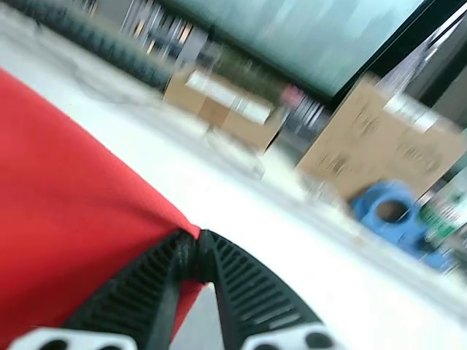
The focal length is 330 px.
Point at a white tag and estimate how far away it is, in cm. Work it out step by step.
Pixel: (419, 116)
Endpoints: (390, 99), (433, 125)
Apparent size = √((433 - 390)² + (125 - 99)²) = 50 px
Physical size ≈ 7.8 cm
Depth = focal length · physical size / apparent size = 330 · 7.8 / 50 = 51.5 cm
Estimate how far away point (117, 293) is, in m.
0.090
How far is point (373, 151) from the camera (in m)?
0.553
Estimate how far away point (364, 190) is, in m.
0.581
